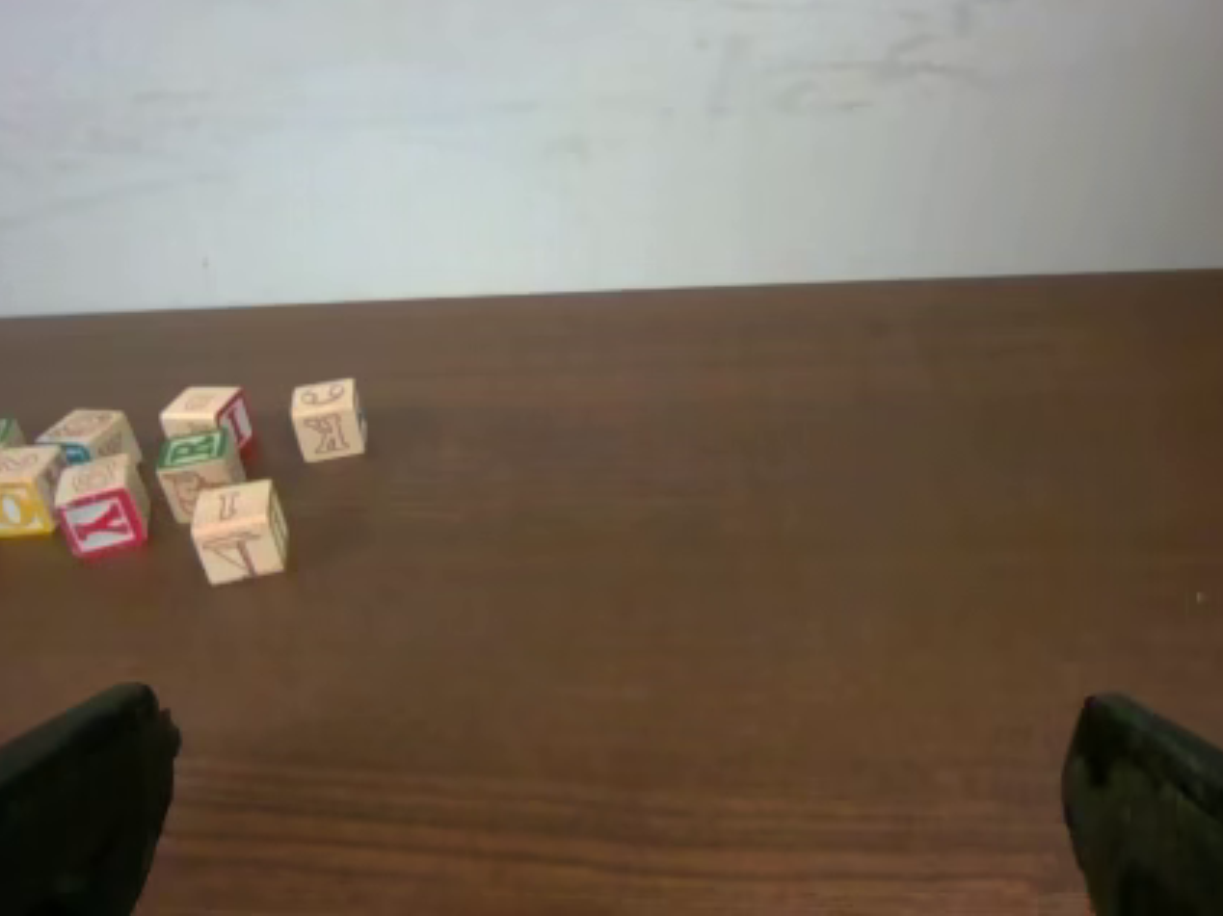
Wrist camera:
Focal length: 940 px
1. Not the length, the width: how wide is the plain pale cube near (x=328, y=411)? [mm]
35 mm
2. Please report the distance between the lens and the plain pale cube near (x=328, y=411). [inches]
18.1 in
